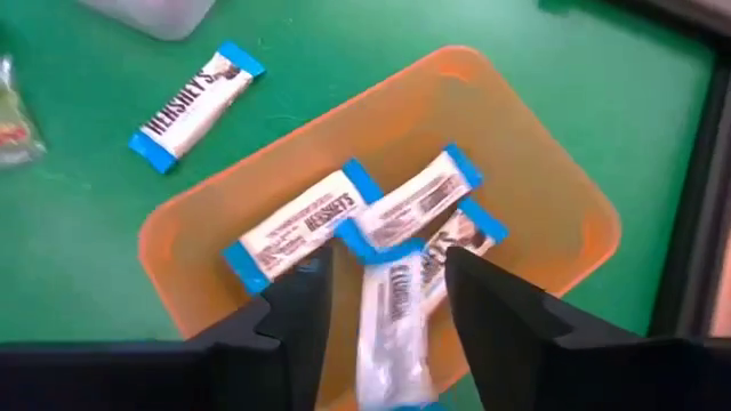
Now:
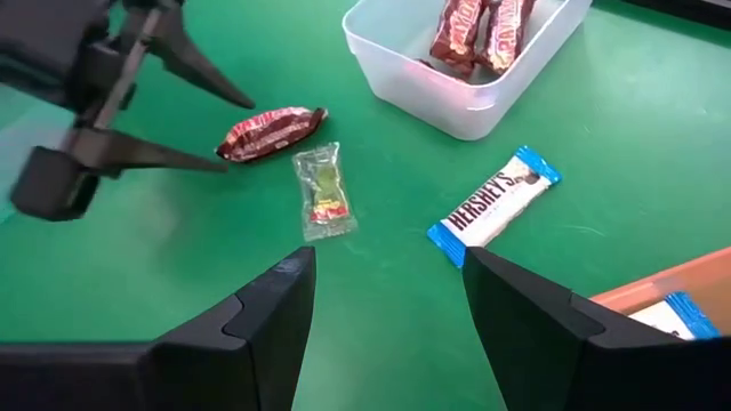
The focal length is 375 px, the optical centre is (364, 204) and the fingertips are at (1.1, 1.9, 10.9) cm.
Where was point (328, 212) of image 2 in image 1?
[3, 137]
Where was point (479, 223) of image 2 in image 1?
[178, 125]
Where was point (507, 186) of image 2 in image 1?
[207, 84]
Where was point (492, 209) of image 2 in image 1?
[191, 109]
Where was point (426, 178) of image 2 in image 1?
[126, 85]
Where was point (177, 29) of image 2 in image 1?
out of view
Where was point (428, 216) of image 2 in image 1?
[130, 125]
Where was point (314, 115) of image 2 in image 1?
out of view
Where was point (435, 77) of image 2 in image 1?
out of view
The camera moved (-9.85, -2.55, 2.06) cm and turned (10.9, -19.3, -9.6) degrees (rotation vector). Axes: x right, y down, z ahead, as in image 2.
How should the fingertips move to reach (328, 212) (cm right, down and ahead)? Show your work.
In image 1: (3, 137)
Lens distortion: small
With the camera's turn undone = (3, 137) rotated by (-10.9, 19.3, 9.6) degrees = (204, 179)
Parallax in x = 204 − 328 = -124 px
Pixels from centre = 204 − 364 = -160 px
Depth = (focal length × move right − pixels from centre × move ahead) / parallax = (375 × (-9.85) − (-160) × 2.06) / (-124) = (-3693.75 − (-329.6)) / (-124) = -3364.15 / (-124) = 27.1 cm
Right of the camera = (x − centre x) × depth / focal length = (328 − 364) × 27.1 / 375 = -2.6 cm
Down from the camera = (y − centre y) × depth / focal length = (212 − 204) × 27.1 / 375 = 0.6 cm
From the fingertips = (right, down, depth) − fingertips = (-2.6, 0.6, 27.1) − (1.1, 1.9, 10.9) = (-3.7, -1.3, 16.2) cm
Between the fingers? no
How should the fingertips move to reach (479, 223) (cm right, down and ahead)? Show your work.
In image 1: (178, 125)
Lens distortion: small
With the camera's turn undone = (178, 125) rotated by (-10.9, 19.3, 9.6) degrees = (328, 185)
Parallax in x = 328 − 479 = -151 px
Pixels from centre = 328 − 364 = -36 px
Depth = (focal length × move right − pixels from centre × move ahead) / parallax = (375 × (-9.85) − (-36) × 2.06) / (-151) = (-3693.75 − (-74.16)) / (-151) = -3619.59 / (-151) = 24.0 cm
Right of the camera = (x − centre x) × depth / focal length = (479 − 364) × 24.0 / 375 = 7.4 cm
Down from the camera = (y − centre y) × depth / focal length = (223 − 204) × 24.0 / 375 = 1.2 cm
From the fingertips = (right, down, depth) − fingertips = (7.4, 1.2, 24.0) − (1.1, 1.9, 10.9) = (6.3, -0.7, 13.1) cm
Between the fingers? no
